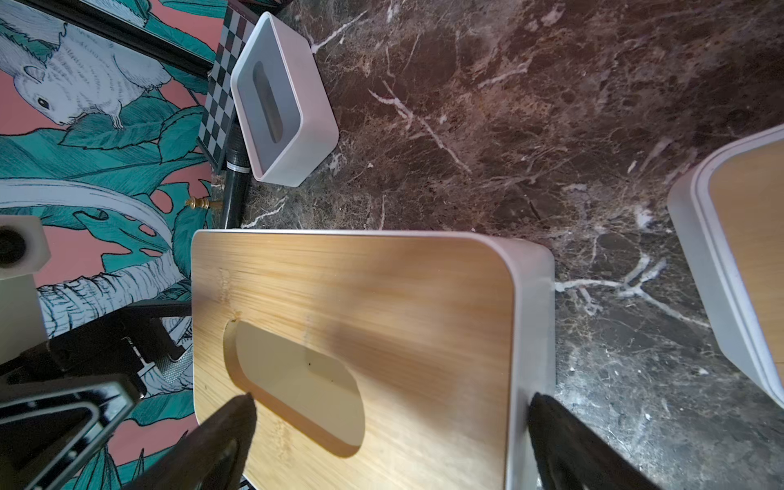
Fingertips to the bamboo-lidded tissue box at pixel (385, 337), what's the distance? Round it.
Something like 2 centimetres.

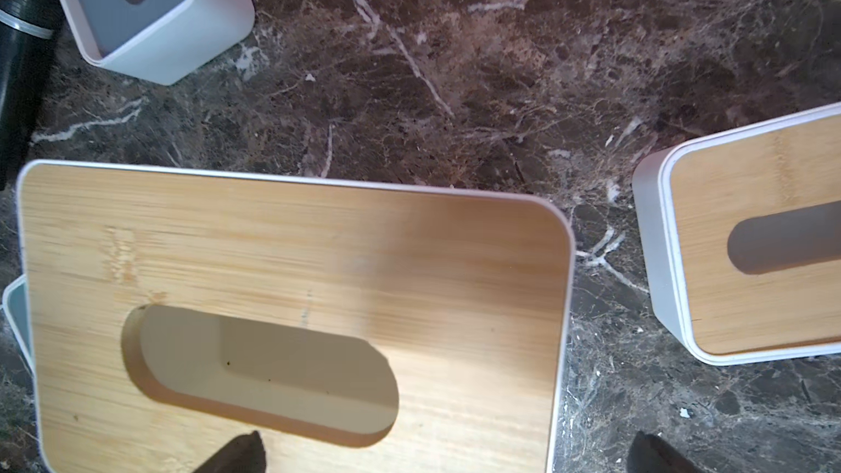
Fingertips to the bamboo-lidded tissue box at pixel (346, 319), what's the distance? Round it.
Something like 5 centimetres.

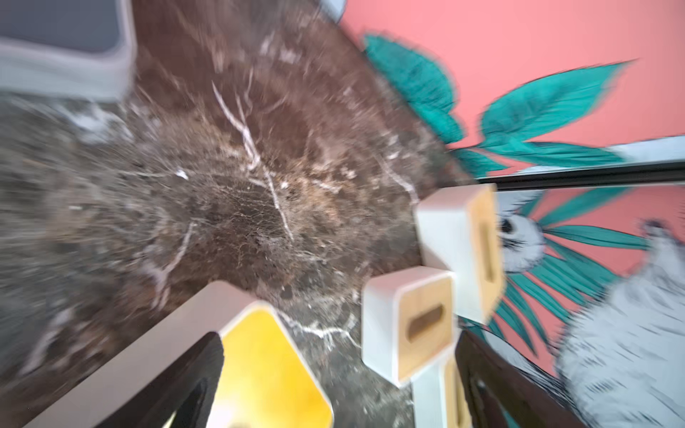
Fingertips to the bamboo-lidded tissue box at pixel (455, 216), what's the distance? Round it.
Something like 35 centimetres.

